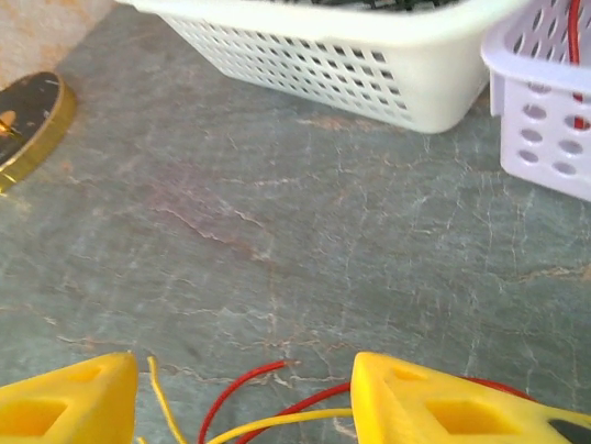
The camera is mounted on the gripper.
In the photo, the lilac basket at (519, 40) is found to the right of the gripper.
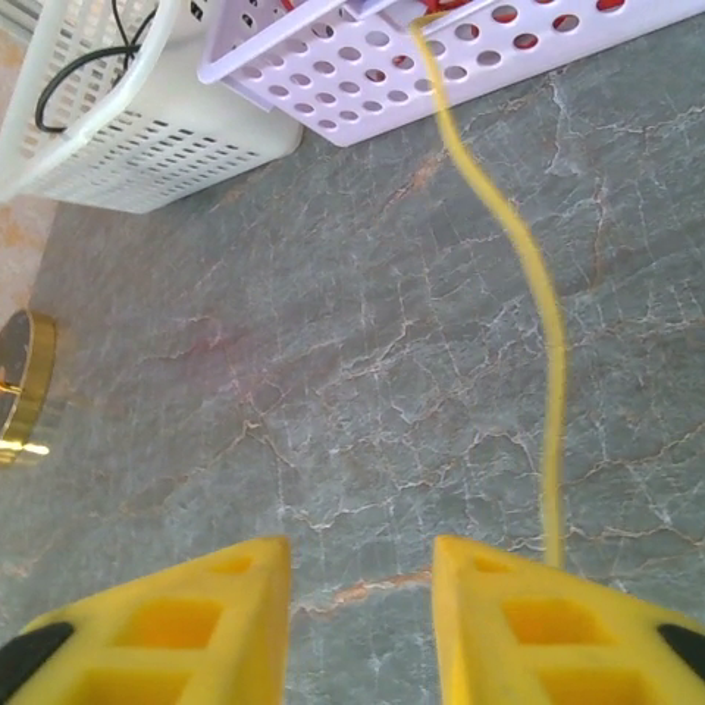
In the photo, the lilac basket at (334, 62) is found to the left of the gripper.
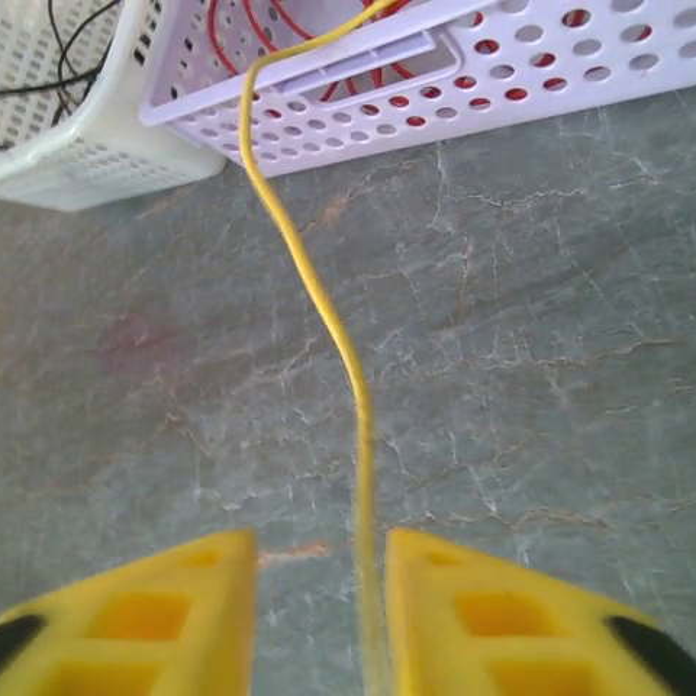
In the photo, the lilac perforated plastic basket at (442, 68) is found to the right of the gripper.
